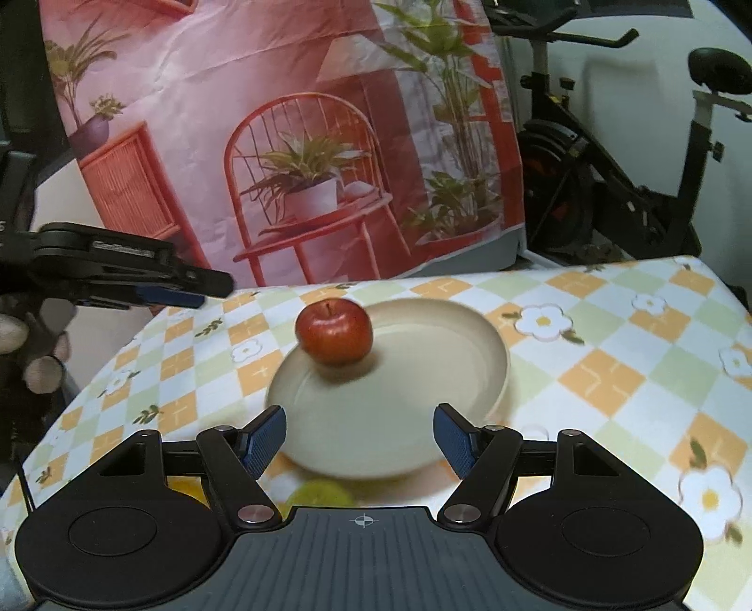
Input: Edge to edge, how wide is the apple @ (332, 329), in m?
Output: 0.064 m
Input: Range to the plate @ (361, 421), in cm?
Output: 26.1 cm
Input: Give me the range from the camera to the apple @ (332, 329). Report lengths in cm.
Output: 28.7 cm
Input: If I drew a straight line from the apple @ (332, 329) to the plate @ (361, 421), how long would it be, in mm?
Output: 78 mm
